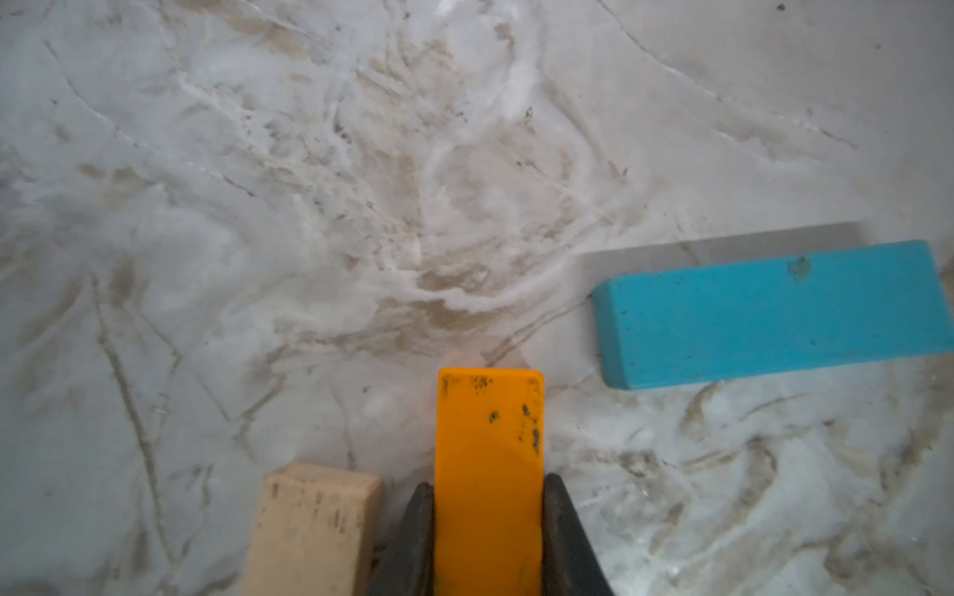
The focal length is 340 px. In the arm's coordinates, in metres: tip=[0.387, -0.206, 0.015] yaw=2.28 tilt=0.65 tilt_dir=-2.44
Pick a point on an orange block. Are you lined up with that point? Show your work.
Orange block: pixel (487, 427)
Going straight down, the gripper lands at: (471, 499)
Gap right in the picture ≈ 0.004 m
Gap up in the picture ≈ 0.020 m
Picture right, in the arm's axes = (cos(yaw), sin(yaw)) = (cos(2.28), sin(2.28)) = (-0.651, 0.759)
Picture up, in the arm's axes = (-sin(yaw), cos(yaw)) = (-0.759, -0.651)
Move = gap right · picture right + gap up · picture up = 0.004 · (-0.651, 0.759) + 0.020 · (-0.759, -0.651) = (-0.018, -0.010) m
Goal = tip + move = (0.387, -0.206) + (-0.018, -0.010) = (0.369, -0.216) m
Length of the move = √((-0.018)² + (-0.010)²) = 0.021 m
Lined up (within 0.02 m)? 0.021 ≥ 0.02, so no
